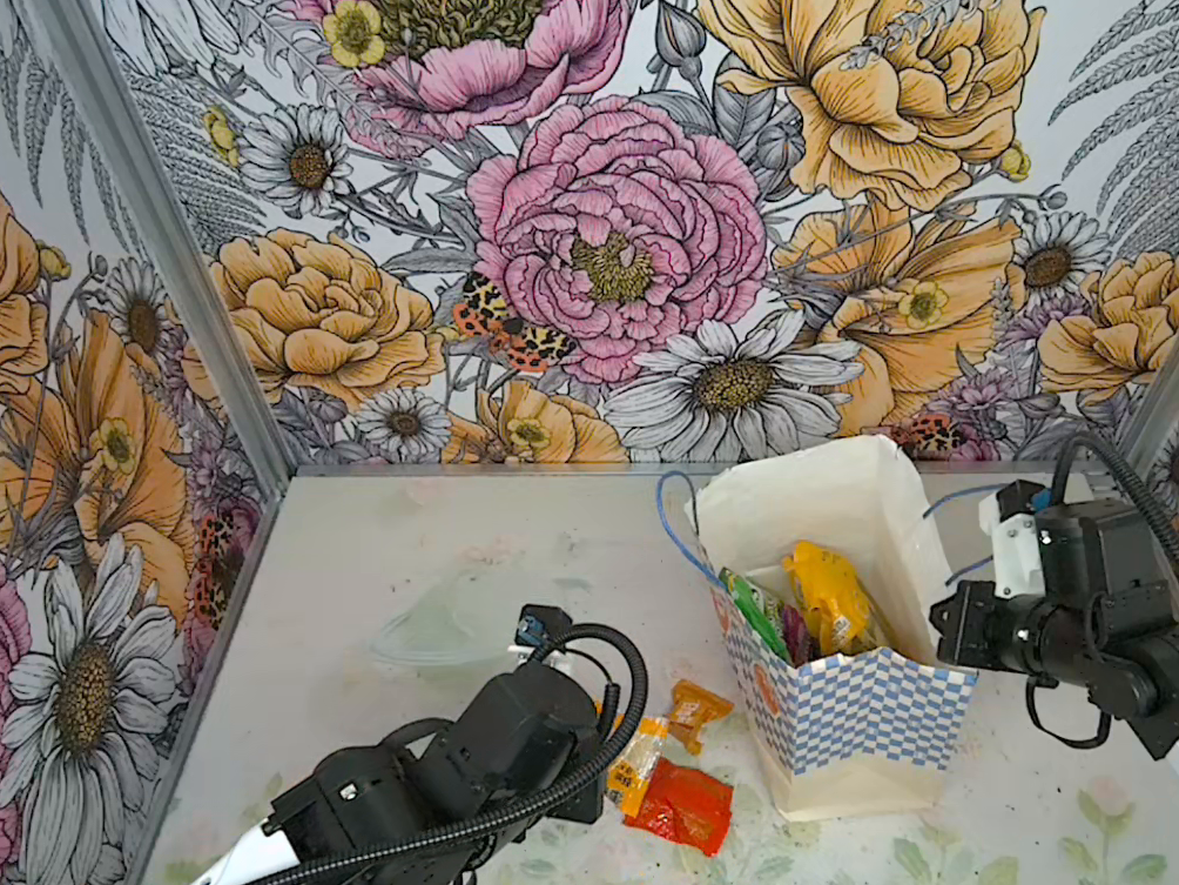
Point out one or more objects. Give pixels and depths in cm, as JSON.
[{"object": "small orange candy packet", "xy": [694, 706], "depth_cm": 97.5}]
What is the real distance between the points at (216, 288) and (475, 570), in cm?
44.1
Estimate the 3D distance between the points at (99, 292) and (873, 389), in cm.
88.0
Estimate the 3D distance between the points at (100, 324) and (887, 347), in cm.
87.3
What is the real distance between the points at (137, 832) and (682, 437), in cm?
79.2
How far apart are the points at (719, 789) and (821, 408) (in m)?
0.54
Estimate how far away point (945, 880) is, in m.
0.88
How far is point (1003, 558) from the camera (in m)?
0.69
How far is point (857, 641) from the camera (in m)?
0.87
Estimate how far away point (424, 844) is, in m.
0.44
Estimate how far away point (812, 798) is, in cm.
89.1
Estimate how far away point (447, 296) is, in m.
1.06
